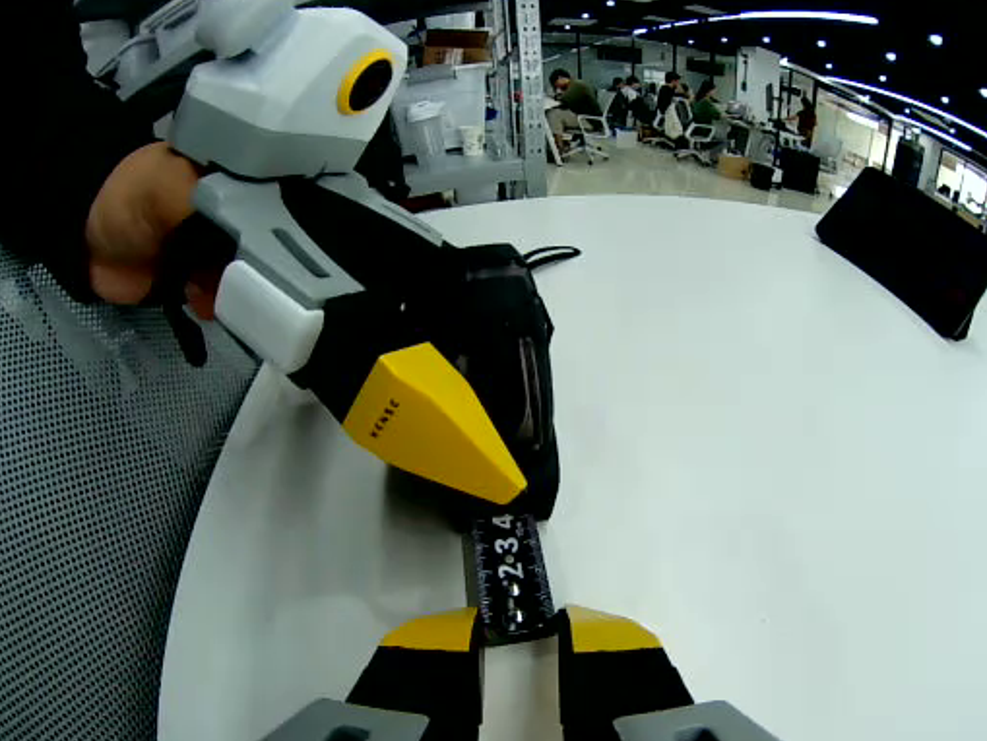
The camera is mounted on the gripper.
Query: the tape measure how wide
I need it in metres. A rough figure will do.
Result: 0.02 m
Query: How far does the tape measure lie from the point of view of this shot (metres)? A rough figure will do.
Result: 0.12 m
